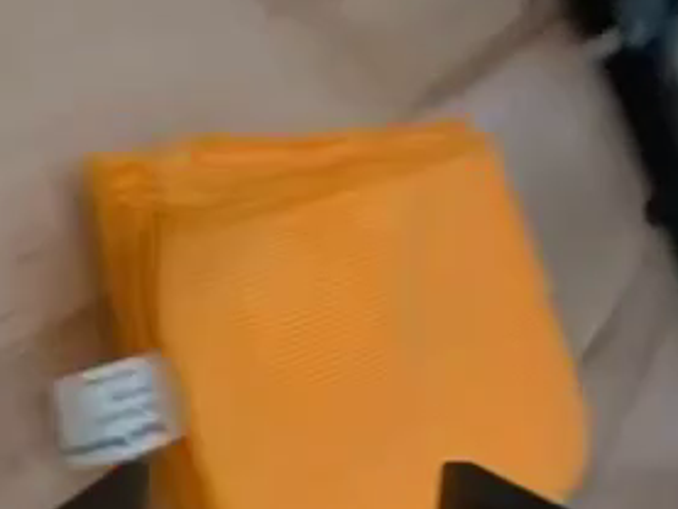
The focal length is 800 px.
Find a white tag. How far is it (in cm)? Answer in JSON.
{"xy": [113, 409], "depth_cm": 17.1}
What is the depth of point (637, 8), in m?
0.426
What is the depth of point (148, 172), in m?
0.193
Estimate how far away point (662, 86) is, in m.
0.444
